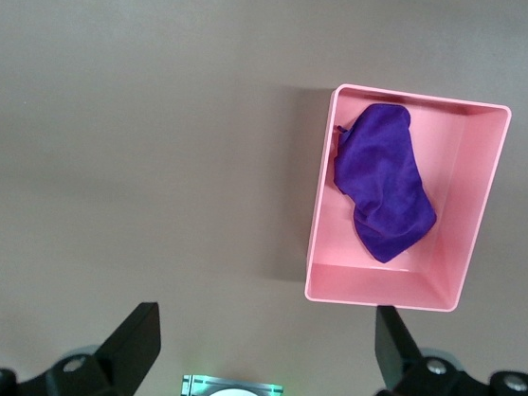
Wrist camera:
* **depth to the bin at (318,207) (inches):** 21.1
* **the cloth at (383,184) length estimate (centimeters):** 24.9
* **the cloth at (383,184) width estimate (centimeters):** 13.0
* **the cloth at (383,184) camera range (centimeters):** 58.3
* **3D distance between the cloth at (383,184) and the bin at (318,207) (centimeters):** 12.2
